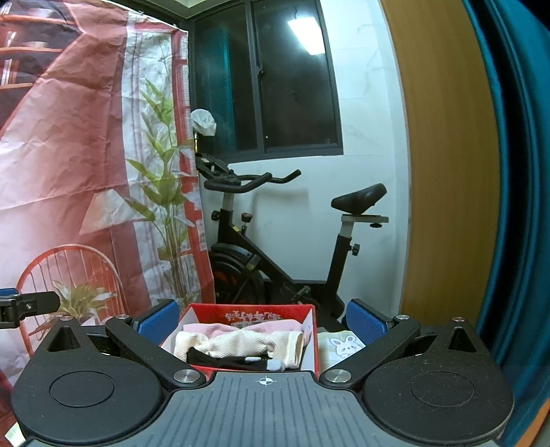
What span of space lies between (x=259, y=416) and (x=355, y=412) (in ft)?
0.07

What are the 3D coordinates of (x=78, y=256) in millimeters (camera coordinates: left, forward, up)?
(564, 637, -49)

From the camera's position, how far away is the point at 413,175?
1.998ft

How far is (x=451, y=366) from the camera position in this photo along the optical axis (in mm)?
50

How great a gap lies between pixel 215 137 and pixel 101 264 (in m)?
1.28

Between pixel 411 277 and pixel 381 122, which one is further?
pixel 381 122

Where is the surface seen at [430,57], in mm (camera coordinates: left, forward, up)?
(-481, 472, 524)

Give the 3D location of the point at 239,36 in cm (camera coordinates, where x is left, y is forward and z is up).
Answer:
(16.8, 142.7, 148.2)

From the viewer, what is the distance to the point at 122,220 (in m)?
0.80

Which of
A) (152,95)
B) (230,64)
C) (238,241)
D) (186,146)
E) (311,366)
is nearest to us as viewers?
(311,366)

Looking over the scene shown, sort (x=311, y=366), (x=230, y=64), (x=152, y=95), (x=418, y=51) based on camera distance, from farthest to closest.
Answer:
(x=230, y=64) > (x=152, y=95) > (x=418, y=51) > (x=311, y=366)

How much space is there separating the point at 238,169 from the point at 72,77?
3.628ft

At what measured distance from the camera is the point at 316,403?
0.05 meters

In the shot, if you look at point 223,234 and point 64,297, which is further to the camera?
point 223,234

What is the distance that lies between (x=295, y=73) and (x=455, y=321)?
5.446 ft

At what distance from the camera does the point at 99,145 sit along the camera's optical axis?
67.3cm

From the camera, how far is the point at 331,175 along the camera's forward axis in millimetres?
1302

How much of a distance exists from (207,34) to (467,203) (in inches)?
82.07

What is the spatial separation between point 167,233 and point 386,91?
4.135 feet

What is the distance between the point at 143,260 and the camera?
0.89 m

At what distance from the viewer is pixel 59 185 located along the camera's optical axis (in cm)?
55.9

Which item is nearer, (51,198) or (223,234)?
(51,198)

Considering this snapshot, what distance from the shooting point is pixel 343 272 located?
4.569ft
